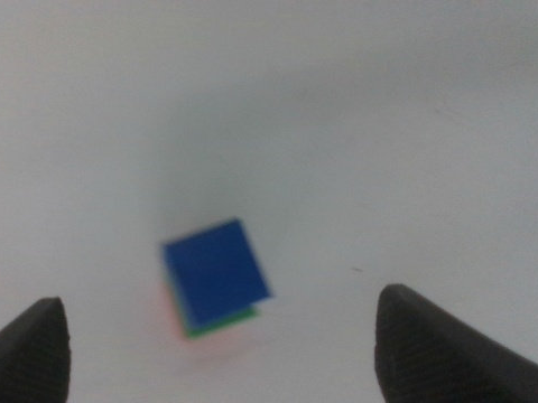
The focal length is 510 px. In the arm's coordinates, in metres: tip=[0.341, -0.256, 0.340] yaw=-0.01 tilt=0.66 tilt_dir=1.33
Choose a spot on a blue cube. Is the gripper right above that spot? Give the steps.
Blue cube: at (219, 286)
Spot straight below the gripper: (153, 344)
Error right in the picture ≈ 0.026 m
Error up in the picture ≈ 0.028 m
Picture right, in the arm's axes = (cos(yaw), sin(yaw)) = (cos(-0.01), sin(-0.01)) = (1.000, -0.010)
Picture up, in the arm's axes = (-sin(yaw), cos(yaw)) = (0.010, 1.000)
Move = error right · picture right + error up · picture up = 0.026 · (1.000, -0.010) + 0.028 · (0.010, 1.000) = (0.026, 0.028) m
Goal = tip + move = (0.341, -0.256) + (0.026, 0.028) = (0.367, -0.228) m
Length of the move = √(0.026² + 0.028²) = 0.038 m
Lined up (within 0.02 m)? 0.038 ≥ 0.02, so no
